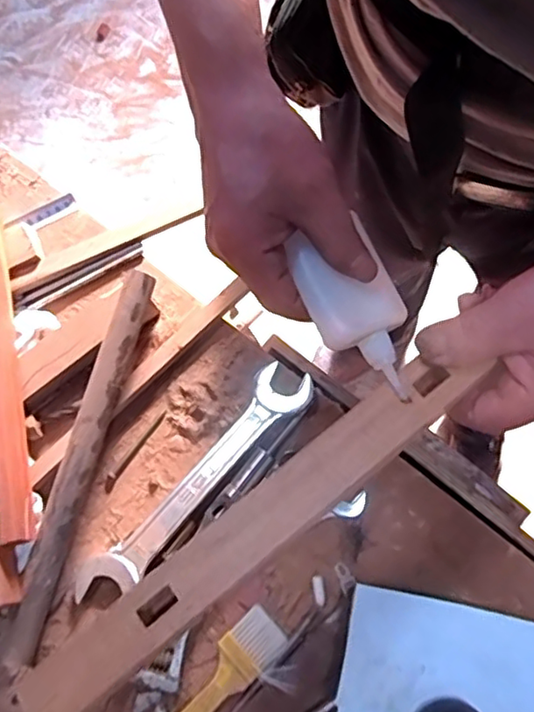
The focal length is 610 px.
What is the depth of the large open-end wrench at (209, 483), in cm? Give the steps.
Edges: (296, 375), (78, 604)
Actual span across the line of sight ~ 26.8 cm
Span in pixels = sqrt((296 - 78)**2 + (604 - 375)**2) = 316 px
Distance = focal length * actual span / span in pixels = 610 * 26.8 / 316 = 51.7 cm
